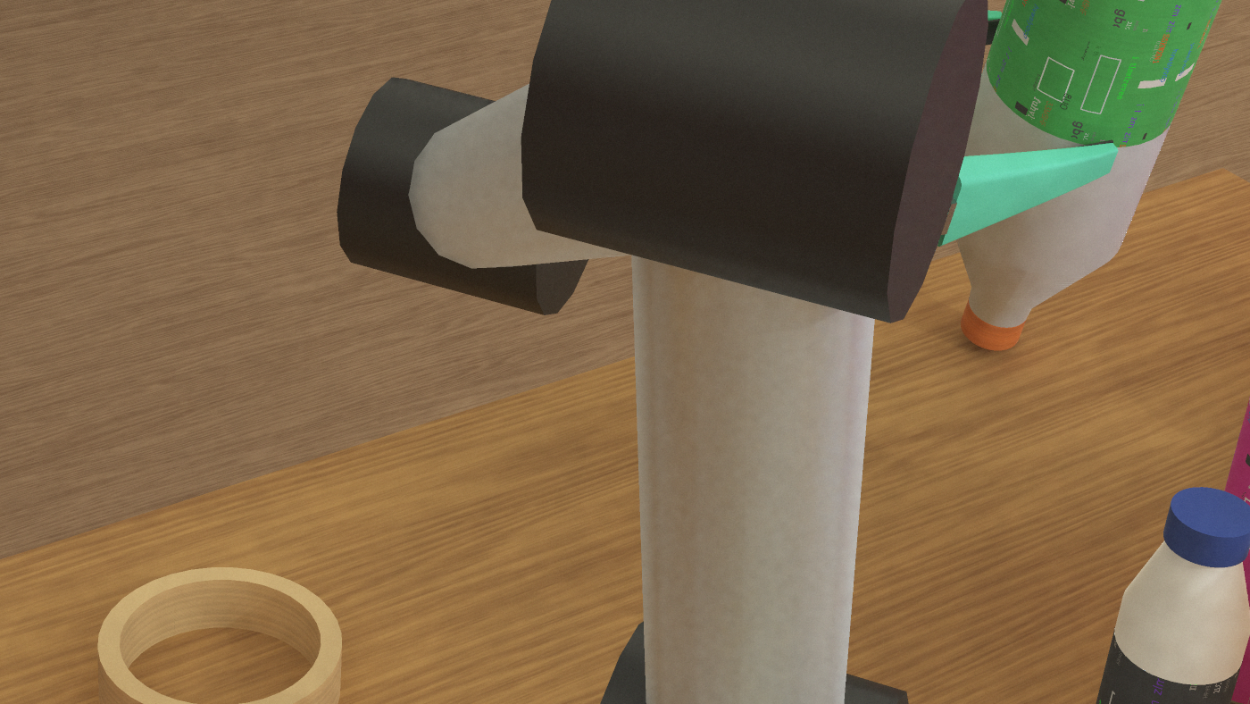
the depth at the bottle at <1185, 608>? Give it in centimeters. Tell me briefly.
About 86.6 centimetres.
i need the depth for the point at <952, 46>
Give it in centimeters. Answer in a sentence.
That's 53.2 centimetres.
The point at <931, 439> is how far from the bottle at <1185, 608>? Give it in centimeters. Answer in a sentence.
It comes to 30.0 centimetres.
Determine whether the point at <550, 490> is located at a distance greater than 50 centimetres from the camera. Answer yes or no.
yes
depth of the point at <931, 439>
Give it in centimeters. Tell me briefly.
Around 115.7 centimetres.
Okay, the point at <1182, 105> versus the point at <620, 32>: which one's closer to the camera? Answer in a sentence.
It looks like the point at <620, 32> is nearer.
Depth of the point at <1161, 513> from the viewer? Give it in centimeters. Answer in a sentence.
The depth is 112.3 centimetres.
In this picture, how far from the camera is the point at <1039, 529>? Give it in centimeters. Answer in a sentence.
The camera is 110.3 centimetres from the point at <1039, 529>.
